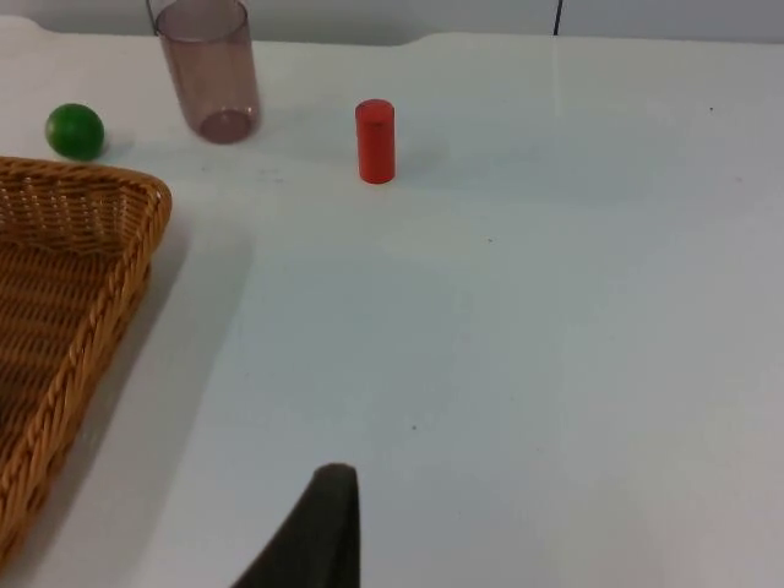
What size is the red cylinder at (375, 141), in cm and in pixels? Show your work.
True size ≈ 6.4 cm
Edges: (374, 99), (377, 182)
Size in the image = √((377 - 374)² + (182 - 99)²) = 83 px
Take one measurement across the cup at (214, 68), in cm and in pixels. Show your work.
True size ≈ 6.3 cm
Edges: (171, 74), (252, 63)
Size in the image = √((252 - 171)² + (74 - 63)²) = 82 px
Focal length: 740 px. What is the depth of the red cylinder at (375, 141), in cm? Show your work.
Depth = focal length · true size / size in the image = 740 · 6.4 / 83 = 57.1 cm
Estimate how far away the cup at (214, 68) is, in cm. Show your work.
Depth = focal length · true size / size in the image = 740 · 6.3 / 82 = 56.9 cm
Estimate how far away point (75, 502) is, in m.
0.417
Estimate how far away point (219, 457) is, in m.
0.435
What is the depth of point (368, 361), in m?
0.479
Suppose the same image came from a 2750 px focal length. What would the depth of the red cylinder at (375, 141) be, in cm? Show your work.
Depth = focal length · true size / size in the image = 2750 · 6.4 / 83 = 212.0 cm
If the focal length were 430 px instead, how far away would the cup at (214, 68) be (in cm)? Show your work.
Depth = focal length · true size / size in the image = 430 · 6.3 / 82 = 33.0 cm
